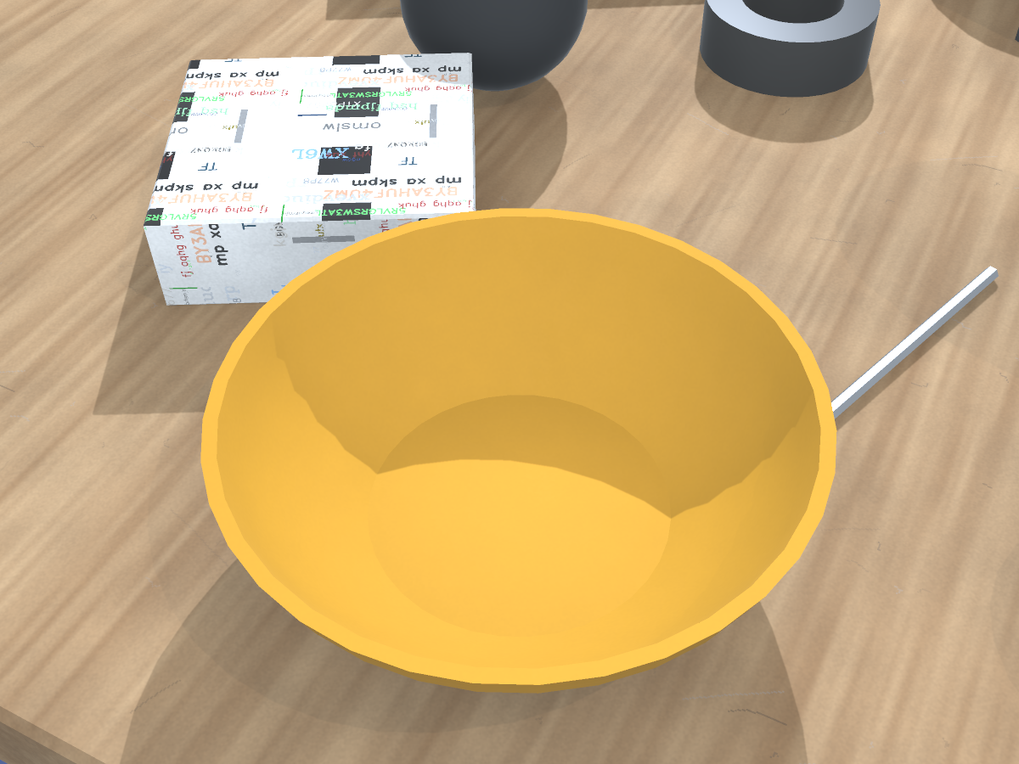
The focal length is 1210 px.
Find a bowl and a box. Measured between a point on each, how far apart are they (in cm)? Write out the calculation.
Bowl: pixel (518, 449), depth ≈ 27.4 cm
Box: pixel (304, 165), depth ≈ 30.8 cm
Gap in the image plane ≈ 8.9 cm
Depth gap = 30.8 − 27.4 = 3.4 cm
Total distance = √(gap in the image plane² + depth gap²) = √(8.9² + 3.4²) = 9.5 cm
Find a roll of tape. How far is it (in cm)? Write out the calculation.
Location: (788, 47)
Opposite edges: (700, 48), (869, 48)
Span in pixels = 869 − 700 = 169 px
Actual span ≈ 5.2 cm
Distance = focal length × actual span / span in pixels = 1210 × 5.2 / 169 = 37.2 cm
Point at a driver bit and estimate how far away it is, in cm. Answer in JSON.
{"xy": [912, 341], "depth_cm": 29.6}
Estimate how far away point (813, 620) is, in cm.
24.7
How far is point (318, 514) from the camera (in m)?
0.253
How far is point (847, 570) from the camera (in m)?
0.255
